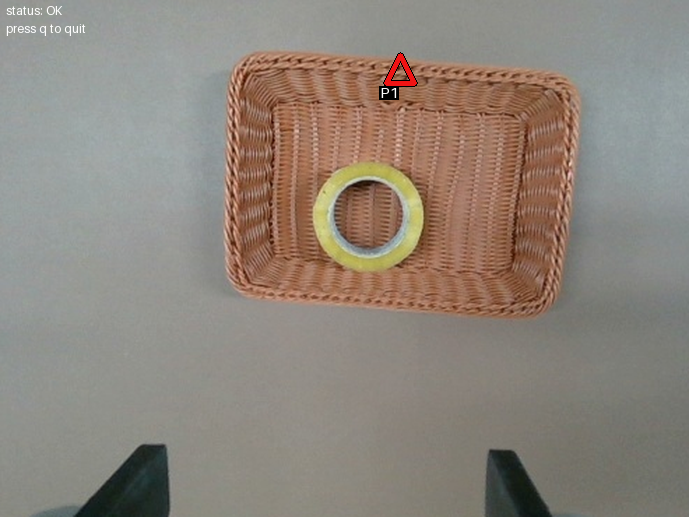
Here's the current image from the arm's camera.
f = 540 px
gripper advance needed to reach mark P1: 38.3 centimetres.
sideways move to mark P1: Right 4.7 centimetres.
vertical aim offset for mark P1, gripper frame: Up 22.9 centimetres.
